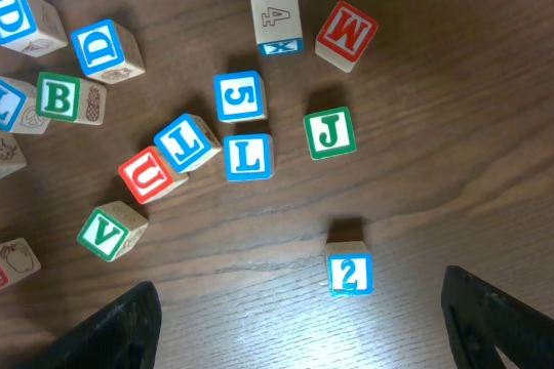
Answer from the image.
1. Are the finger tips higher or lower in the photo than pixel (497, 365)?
The finger tips are higher in the photo.
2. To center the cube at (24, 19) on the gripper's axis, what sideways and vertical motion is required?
Approximately 7.0 in to the left and 3.1 in up.
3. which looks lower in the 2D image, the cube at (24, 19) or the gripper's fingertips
In the 2D image, the gripper's fingertips appear lower than the cube at (24, 19).
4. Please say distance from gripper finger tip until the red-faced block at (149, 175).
Something like 6.6 in.
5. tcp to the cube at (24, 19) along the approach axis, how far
I'd say 6.7 in.
